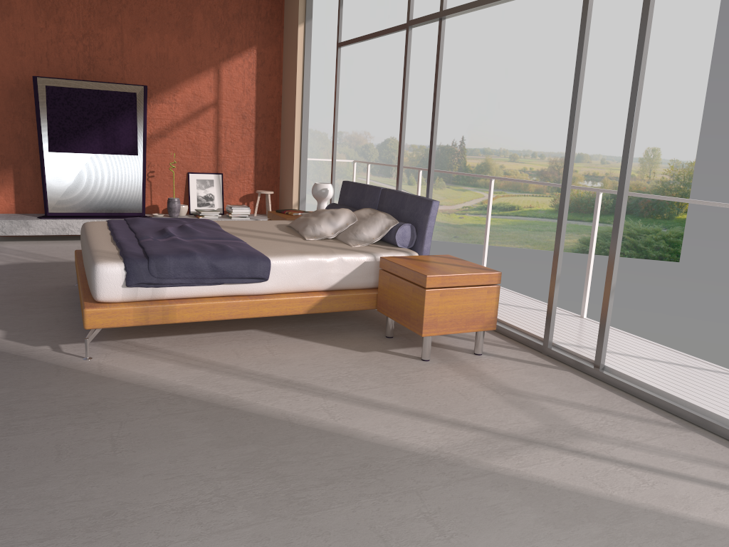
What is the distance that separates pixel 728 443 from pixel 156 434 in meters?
2.71

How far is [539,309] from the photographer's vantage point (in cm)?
515

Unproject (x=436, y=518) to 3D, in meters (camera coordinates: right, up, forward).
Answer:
(0.26, -0.90, 2.30)

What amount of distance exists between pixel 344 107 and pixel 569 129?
22.0m

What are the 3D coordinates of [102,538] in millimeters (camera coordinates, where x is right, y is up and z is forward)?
(-869, -876, 2091)

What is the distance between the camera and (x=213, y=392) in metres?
3.33

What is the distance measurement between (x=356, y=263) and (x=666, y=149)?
21.6 m

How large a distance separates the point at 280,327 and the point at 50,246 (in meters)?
3.97

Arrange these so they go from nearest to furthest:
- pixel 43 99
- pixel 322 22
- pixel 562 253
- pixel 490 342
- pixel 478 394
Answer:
pixel 478 394, pixel 562 253, pixel 490 342, pixel 43 99, pixel 322 22

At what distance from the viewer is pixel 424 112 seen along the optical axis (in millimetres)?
24338

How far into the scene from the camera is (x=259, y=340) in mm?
4204

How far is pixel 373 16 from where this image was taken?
79.2 ft

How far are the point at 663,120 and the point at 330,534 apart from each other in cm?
2372

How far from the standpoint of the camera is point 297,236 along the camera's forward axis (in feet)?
16.4

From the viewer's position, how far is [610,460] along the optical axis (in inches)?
111

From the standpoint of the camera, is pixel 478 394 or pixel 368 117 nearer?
pixel 478 394

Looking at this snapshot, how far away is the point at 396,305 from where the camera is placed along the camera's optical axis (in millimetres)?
4161

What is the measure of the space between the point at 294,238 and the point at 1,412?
96.0 inches

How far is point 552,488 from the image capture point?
101 inches

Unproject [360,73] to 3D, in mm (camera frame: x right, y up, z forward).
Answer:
(-153, 7798, 24655)

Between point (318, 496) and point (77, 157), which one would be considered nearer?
point (318, 496)

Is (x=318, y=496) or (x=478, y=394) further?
(x=478, y=394)

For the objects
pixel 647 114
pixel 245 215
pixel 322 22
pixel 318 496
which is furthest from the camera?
pixel 322 22
